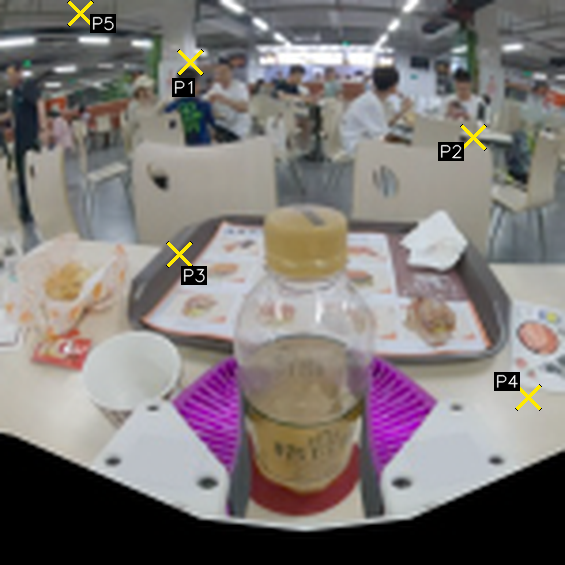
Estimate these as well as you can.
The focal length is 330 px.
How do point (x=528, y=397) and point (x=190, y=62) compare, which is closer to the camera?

Point (x=528, y=397).

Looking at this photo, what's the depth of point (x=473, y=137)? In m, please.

1.3 metres.

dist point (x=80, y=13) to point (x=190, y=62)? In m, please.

2.9 metres.

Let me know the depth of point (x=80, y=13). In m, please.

3.8 metres.

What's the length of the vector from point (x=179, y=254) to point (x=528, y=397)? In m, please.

0.4 metres.

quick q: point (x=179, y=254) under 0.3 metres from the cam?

No.

